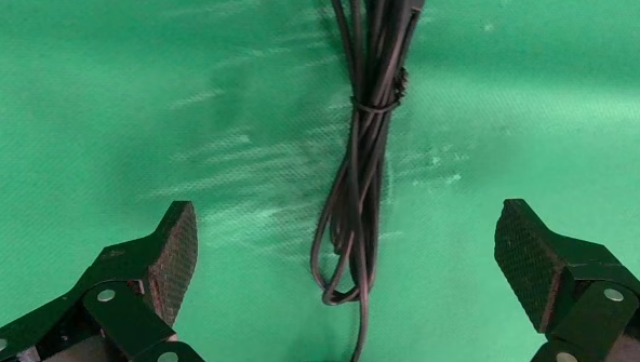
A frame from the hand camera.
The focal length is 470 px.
- How far does point <135, 97> lie from the point of view of this shot, in cm? Roughly is fine. Number only.
= 16
- How far does point <604, 131> lie from the point of view of this shot, in cm? Roughly is fine. Number only.
= 20
- How far does point <93, 187> lie from the point of view of this shot, in cm? Roughly is fine. Number only.
= 16
- How far does point <445, 282> lie from the point of view of this shot, in cm? Roughly is fine. Number only.
= 20
- How far does point <8, 280> lie from the point of view of this shot, in cm? Roughly is fine. Number only.
= 16
- How far does point <374, 281> lie from the point of view of this shot, in cm? Roughly is fine. Number only.
= 19
- Point <49, 92> — depth, in cm? Roughly is fine. Number only.
= 15
- Q: distance between point <93, 187> and point <8, 280>, in cm? Roughly is fine. Number only.
= 4
